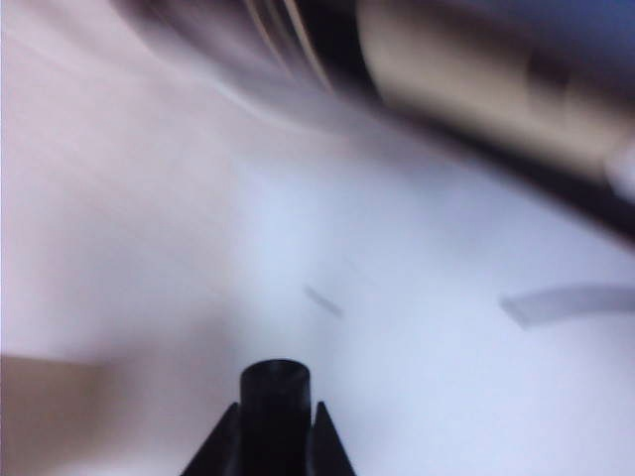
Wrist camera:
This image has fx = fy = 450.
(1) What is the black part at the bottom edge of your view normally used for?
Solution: Gripping things
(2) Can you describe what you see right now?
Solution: I see a very blurry view of a pale surface with a whiter area on the right, a dark and beige shape crossing the top right, a brownish patch at the lower left, and a black gripper part at the bottom.
(3) what depth is the spot at (167, 167) at
Give it in mm. A rough figure will do. Digits only.
Solution: 241
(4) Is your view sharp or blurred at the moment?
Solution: Most of my view is blurred.
